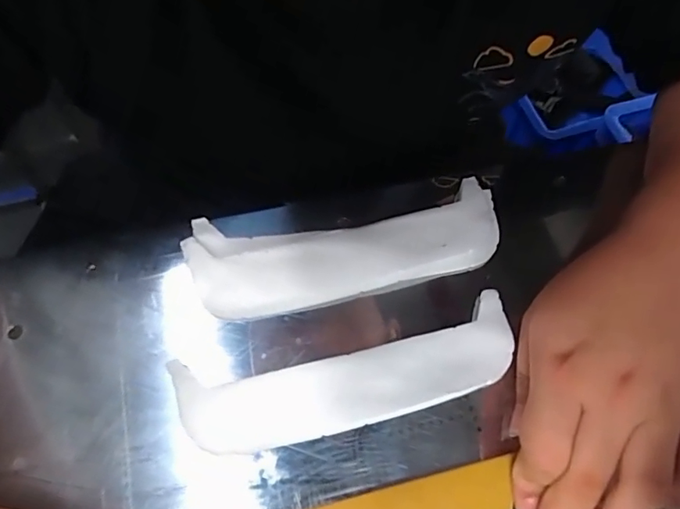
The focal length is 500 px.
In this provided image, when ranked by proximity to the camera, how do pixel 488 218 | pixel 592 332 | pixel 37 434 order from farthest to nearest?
pixel 488 218 → pixel 37 434 → pixel 592 332

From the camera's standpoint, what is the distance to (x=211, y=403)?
273 millimetres

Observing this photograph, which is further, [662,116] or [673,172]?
[662,116]

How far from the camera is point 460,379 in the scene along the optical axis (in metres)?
0.28

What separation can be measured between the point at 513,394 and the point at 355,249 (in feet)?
0.41

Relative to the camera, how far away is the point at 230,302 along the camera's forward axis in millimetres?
295

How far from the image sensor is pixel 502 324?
29.9cm

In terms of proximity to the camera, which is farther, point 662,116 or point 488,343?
point 662,116

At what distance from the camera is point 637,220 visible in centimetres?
28.5

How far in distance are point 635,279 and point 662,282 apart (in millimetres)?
12

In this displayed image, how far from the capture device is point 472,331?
297 millimetres

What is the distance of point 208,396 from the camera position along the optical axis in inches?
10.82

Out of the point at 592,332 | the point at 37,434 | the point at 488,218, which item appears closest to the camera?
the point at 592,332

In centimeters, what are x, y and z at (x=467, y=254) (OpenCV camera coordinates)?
(8.0, 0.0, 31.6)

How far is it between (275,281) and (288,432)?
86mm

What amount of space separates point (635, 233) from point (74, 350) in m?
0.33

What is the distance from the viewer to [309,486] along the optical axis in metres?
0.27

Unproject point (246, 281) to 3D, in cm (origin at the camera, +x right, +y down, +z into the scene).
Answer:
(-5.6, 1.6, 30.0)

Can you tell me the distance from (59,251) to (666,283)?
1.128 feet

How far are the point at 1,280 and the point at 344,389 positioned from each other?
21.8 centimetres

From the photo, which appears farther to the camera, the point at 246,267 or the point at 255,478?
the point at 246,267

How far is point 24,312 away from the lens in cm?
29.9

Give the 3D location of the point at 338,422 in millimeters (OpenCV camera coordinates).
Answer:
(-1, 93, 277)
